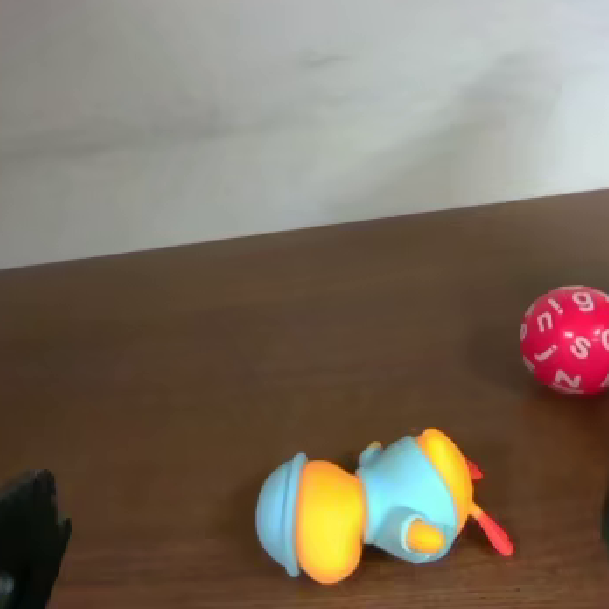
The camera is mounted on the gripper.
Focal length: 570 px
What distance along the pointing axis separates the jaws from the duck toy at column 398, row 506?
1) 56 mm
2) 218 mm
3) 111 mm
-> 3) 111 mm
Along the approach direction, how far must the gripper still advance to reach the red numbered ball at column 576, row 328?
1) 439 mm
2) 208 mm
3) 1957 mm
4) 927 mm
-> 2) 208 mm
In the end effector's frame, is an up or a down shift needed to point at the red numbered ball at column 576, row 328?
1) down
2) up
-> 1) down
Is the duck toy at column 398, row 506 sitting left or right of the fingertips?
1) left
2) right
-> 2) right
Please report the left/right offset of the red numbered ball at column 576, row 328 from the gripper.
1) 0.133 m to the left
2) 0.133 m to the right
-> 2) 0.133 m to the right
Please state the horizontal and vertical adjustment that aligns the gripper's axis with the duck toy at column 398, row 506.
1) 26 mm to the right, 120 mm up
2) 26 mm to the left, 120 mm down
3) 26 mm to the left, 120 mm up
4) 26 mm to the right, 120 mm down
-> 4) 26 mm to the right, 120 mm down
